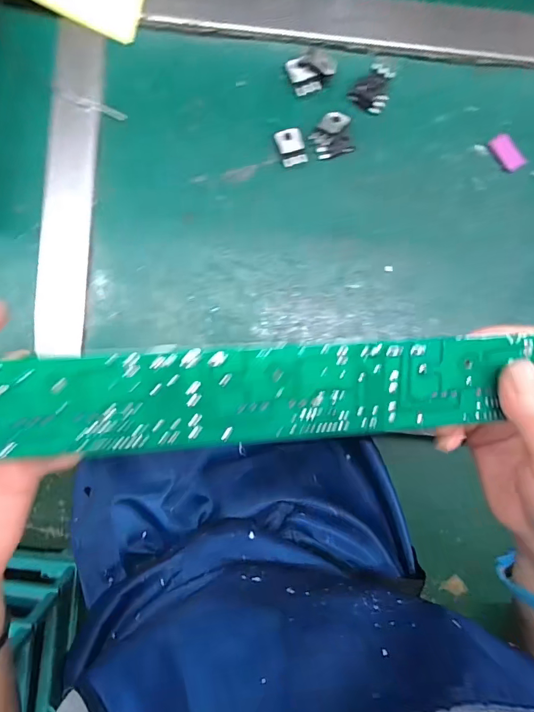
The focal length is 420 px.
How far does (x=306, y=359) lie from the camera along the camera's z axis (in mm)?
194

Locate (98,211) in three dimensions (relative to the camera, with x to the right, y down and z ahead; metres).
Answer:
(-0.119, -0.100, 0.293)

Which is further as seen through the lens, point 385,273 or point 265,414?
point 385,273

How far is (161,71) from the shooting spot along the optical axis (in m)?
0.307

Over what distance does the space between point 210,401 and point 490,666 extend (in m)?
0.181

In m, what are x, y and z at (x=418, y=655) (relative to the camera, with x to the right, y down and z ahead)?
(0.072, 0.145, 0.198)

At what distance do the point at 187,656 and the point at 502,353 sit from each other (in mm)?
219

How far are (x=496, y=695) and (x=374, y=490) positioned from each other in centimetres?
28.5

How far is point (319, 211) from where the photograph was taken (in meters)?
0.312

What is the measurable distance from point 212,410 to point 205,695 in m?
0.133

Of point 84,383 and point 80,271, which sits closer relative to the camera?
point 84,383

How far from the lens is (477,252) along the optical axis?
324 millimetres

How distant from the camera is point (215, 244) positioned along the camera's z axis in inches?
12.04

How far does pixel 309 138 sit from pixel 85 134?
15.5cm

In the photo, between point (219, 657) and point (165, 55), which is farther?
point (165, 55)

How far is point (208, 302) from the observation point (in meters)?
0.304

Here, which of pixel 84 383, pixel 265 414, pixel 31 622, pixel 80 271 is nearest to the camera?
pixel 84 383

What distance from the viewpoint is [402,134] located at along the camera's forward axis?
1.068 feet

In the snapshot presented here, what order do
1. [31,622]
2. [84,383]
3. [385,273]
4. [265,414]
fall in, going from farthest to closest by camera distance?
[31,622]
[385,273]
[265,414]
[84,383]

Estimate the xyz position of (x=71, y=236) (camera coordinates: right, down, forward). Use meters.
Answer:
(-0.137, -0.082, 0.287)

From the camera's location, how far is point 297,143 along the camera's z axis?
0.310 meters

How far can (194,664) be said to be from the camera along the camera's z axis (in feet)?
0.640

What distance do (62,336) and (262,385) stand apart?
0.170 metres
